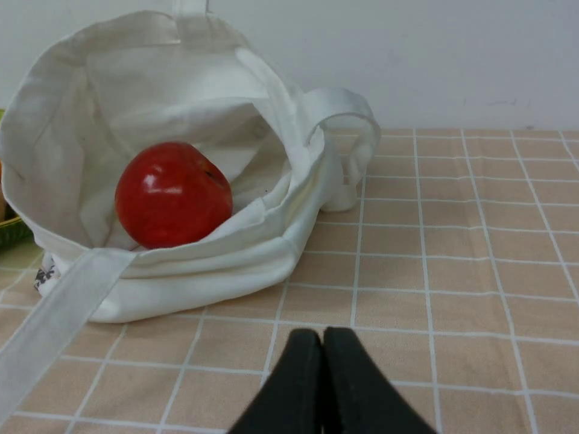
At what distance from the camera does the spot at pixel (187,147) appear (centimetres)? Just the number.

38.8

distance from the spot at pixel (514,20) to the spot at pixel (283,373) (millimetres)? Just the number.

499

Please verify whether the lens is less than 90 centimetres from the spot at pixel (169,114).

Yep

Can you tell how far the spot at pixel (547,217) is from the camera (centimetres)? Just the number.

43.0

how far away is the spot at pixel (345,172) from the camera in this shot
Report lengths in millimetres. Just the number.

440

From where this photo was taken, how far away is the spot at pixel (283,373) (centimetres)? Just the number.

9.6

